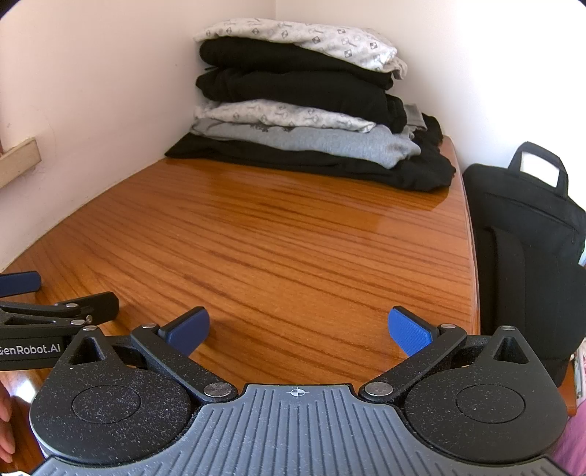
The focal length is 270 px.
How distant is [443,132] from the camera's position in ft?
1.71

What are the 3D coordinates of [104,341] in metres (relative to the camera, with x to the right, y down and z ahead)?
(-0.061, 0.029, 0.067)

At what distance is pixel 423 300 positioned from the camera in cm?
15.3

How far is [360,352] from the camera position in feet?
0.42

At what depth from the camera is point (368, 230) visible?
0.21 metres

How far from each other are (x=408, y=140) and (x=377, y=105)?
5.9cm

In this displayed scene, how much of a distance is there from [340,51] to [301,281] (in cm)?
27.3

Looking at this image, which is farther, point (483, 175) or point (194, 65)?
point (483, 175)

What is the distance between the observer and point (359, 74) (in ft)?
0.93

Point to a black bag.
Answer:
(527, 248)

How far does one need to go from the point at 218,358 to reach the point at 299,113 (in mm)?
304

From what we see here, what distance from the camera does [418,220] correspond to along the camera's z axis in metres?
0.22

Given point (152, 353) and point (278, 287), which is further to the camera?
point (278, 287)

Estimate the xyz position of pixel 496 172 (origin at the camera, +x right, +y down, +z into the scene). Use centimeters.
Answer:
(44.7, -17.5, 48.6)

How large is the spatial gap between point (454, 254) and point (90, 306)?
0.771 feet

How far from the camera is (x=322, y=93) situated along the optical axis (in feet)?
0.98

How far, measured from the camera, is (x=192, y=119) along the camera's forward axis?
1.269 feet
